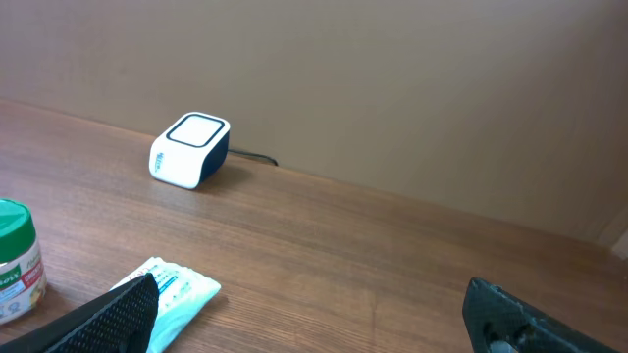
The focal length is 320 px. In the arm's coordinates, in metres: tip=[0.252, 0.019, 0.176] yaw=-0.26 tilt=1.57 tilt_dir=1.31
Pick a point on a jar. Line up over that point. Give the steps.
Jar: at (23, 276)
Where the gripper would land: below the picture
Offset right in the picture ≈ -0.197 m
Offset up in the picture ≈ 0.116 m
Picture right, in the arm's axes = (cos(yaw), sin(yaw)) = (cos(-0.26), sin(-0.26)) = (0.966, -0.257)
Picture up, in the arm's axes = (-sin(yaw), cos(yaw)) = (0.257, 0.966)
Move = offset right * picture right + offset up * picture up = -0.197 * (0.966, -0.257) + 0.116 * (0.257, 0.966) = (-0.160, 0.163) m
Target = tip + move = (0.252, 0.019) + (-0.160, 0.163) = (0.092, 0.182) m
Length of the move = sqrt((-0.160)^2 + 0.163^2) = 0.228 m
Already lined up (within 0.02 m)? 0.228 >= 0.02, so no
